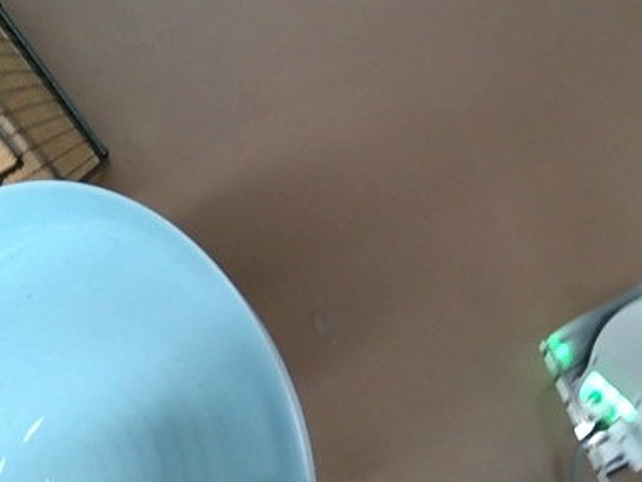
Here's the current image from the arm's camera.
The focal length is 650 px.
Where along the depth axis is point [331, 331], counting from the camera in cm? Use a full sentence. -> Point [331, 331] appears at a camera distance of 67.5 cm.
Quick check: how far is the light-blue plate at [49, 430] from point [373, 107] in cm? Tell me briefly. -> Straight-line distance, the light-blue plate at [49, 430] to point [373, 107]: 47.4 cm.
Checking: how far is point [117, 235] from point [132, 366] in cm? Use a full sentence. -> The 3D distance between point [117, 235] and point [132, 366] comes to 3.8 cm.
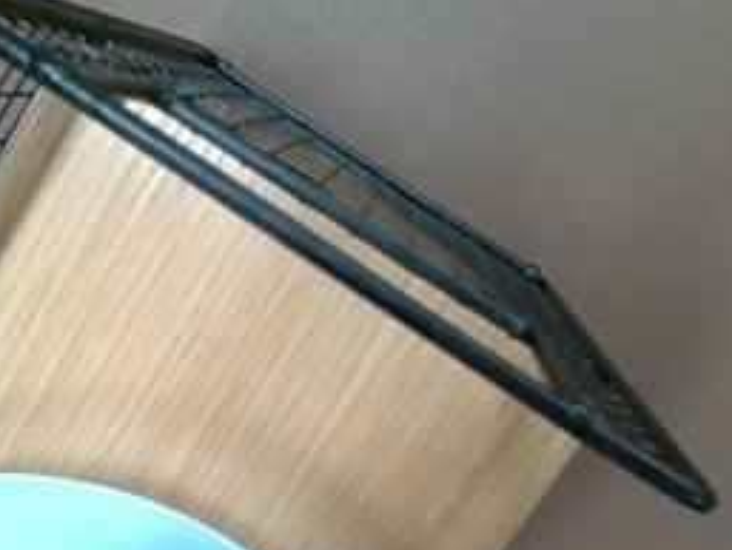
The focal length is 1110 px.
Where along the depth axis is point [323, 55], counting from the camera in cm? Use a full sentence. -> Point [323, 55] appears at a camera distance of 41.4 cm.
Quick check: how far is point [277, 428] from point [286, 78] in cm? Tell me briefly. -> Straight-line distance, point [277, 428] to point [286, 78]: 18.3 cm.
Checking: how far is point [4, 303] from point [260, 297] in cm? Use a full sentence. -> The 3D distance between point [4, 303] and point [260, 297] comes to 6.2 cm.
